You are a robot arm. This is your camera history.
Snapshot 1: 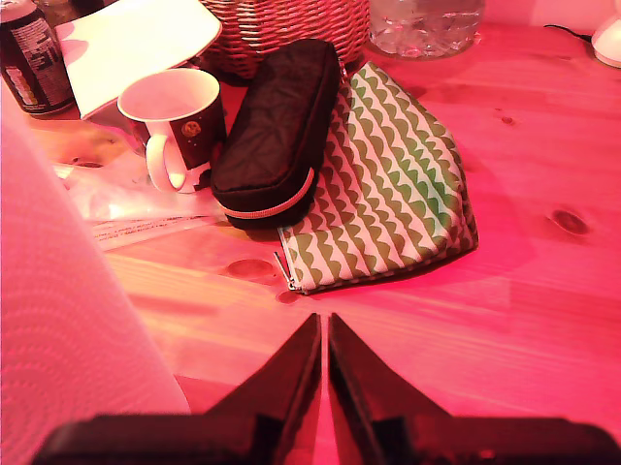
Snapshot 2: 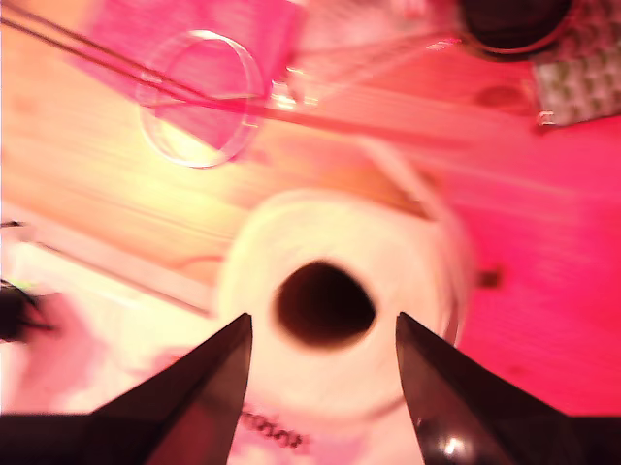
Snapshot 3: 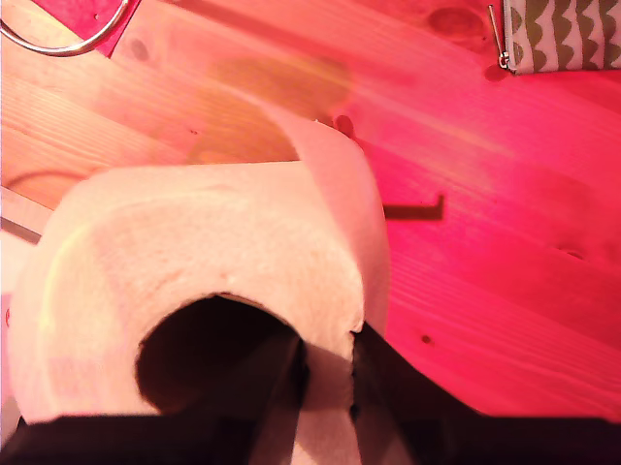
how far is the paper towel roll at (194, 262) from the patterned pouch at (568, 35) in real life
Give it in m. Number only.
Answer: 0.26
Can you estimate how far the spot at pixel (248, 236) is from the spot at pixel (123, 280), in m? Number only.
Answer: 0.03
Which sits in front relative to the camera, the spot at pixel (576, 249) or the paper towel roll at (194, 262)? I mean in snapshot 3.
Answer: paper towel roll at (194, 262)
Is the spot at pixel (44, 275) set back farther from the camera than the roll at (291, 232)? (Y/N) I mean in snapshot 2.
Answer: Y.
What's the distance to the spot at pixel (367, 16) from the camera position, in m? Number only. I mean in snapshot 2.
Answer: 0.39
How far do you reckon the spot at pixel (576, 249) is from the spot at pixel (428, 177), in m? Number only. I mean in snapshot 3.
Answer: 0.11
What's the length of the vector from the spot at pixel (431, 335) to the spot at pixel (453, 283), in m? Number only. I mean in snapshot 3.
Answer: 0.04
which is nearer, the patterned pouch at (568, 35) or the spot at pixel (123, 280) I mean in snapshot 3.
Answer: spot at pixel (123, 280)
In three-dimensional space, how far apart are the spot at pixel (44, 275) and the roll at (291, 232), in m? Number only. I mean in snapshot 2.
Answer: 0.47
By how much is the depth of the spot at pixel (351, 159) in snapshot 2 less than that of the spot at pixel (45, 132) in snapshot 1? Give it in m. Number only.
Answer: 0.07
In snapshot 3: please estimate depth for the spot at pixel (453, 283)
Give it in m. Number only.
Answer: 0.31
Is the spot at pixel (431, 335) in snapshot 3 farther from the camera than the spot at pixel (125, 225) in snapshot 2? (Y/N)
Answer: N.
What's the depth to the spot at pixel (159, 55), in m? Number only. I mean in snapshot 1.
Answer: 0.40
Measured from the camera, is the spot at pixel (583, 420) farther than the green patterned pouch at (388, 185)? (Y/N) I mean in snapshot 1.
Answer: N.
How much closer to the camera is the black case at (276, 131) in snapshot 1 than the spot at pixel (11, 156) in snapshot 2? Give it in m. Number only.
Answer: 0.20
